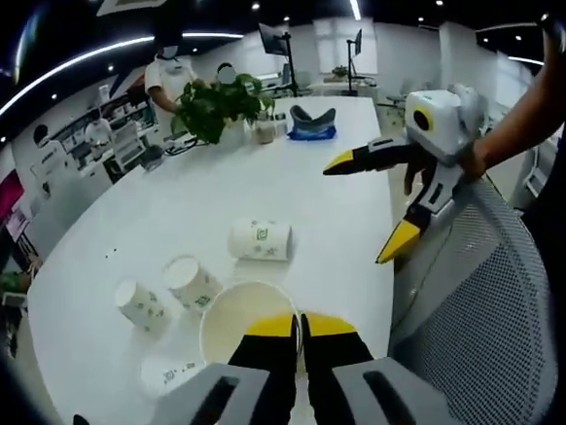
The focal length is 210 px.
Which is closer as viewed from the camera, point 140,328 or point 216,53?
point 140,328

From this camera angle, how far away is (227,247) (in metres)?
0.362

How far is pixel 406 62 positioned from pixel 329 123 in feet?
17.273

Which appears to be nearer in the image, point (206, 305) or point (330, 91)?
point (206, 305)

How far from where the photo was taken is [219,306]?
0.427 ft

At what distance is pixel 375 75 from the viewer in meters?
4.017

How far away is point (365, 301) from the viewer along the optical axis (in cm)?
24.2

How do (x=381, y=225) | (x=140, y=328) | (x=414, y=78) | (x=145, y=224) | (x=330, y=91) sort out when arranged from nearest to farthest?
1. (x=140, y=328)
2. (x=381, y=225)
3. (x=145, y=224)
4. (x=330, y=91)
5. (x=414, y=78)

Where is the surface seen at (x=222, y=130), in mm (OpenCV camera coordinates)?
(-233, -308, 712)

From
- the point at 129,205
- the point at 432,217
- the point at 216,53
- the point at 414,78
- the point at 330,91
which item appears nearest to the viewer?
the point at 432,217

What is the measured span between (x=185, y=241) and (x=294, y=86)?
2.086 metres

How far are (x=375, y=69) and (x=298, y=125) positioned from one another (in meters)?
5.168

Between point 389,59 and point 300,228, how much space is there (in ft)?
18.673

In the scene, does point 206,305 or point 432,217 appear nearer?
point 432,217

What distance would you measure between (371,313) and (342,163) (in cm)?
20.1

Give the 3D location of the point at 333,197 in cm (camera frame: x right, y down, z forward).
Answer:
(10.6, -3.1, 42.9)

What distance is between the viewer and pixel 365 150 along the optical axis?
24.3 cm

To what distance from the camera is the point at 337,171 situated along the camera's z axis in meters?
0.266

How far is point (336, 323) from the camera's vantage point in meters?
0.090

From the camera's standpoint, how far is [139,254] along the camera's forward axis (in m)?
0.380

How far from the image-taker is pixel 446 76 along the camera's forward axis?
2.896m

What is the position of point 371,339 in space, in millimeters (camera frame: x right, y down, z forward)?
(105, 155, 198)

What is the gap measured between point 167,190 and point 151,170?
1.123 feet
